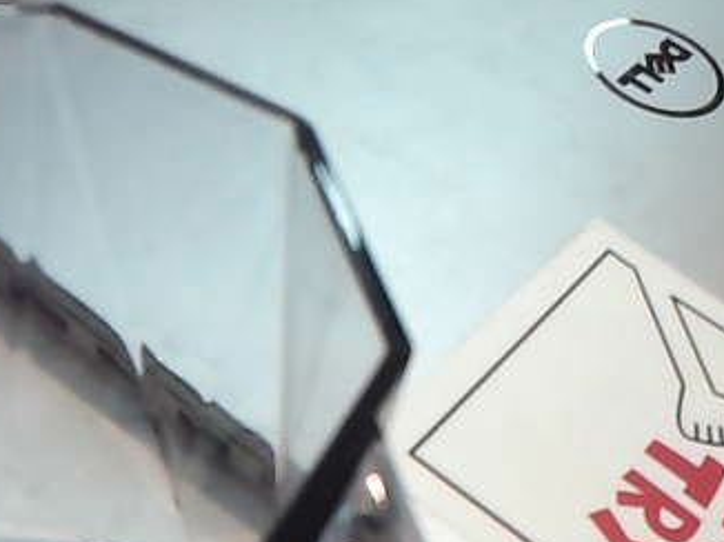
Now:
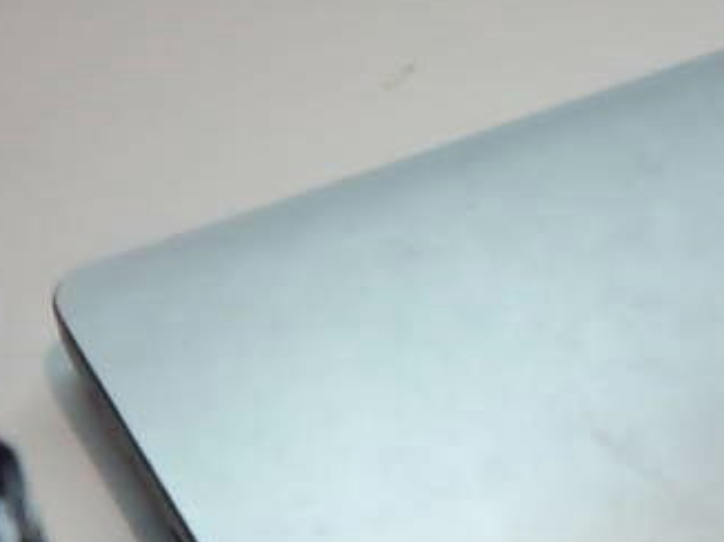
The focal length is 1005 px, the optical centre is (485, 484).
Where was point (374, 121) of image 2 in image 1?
out of view
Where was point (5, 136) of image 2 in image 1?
out of view
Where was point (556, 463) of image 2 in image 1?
[334, 167]
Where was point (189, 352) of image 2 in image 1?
out of view
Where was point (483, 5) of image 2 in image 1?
out of view
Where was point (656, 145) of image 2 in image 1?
out of view
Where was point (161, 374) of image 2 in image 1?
out of view
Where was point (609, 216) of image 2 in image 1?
out of view
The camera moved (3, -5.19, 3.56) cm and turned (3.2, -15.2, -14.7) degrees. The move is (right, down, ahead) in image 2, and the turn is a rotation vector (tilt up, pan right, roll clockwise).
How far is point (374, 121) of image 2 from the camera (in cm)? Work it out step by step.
Match in image 1: out of view, so can't triangulate
Depth ≈ 26.6 cm
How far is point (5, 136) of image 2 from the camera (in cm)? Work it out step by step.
Match in image 1: out of view, so can't triangulate
Depth ≈ 24.3 cm
